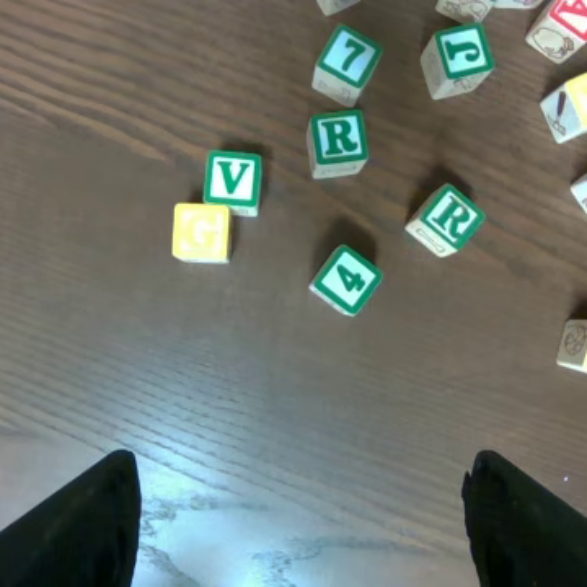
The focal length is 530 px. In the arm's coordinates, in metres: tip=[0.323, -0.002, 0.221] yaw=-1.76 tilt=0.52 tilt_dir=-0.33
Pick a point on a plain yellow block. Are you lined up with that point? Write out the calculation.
Plain yellow block: pixel (199, 229)
Where the gripper would land: (265, 370)
Gap right in the image ≈ -0.038 m
Gap up in the image ≈ 0.080 m
Image right, in the arm's axes = (cos(yaw), sin(yaw)) = (cos(-1.76), sin(-1.76)) = (-0.188, -0.982)
Image up, in the arm's axes = (-sin(yaw), cos(yaw)) = (0.982, -0.188)
Move = gap right · image right + gap up · image up = -0.038 · (-0.188, -0.982) + 0.080 · (0.982, -0.188) = (0.086, 0.022) m
Goal = tip + move = (0.323, -0.002) + (0.086, 0.022) = (0.409, 0.020) m
Length of the move = √(0.086² + 0.022²) = 0.089 m
Lined up (within 0.02 m)? 0.089 ≥ 0.02, so no
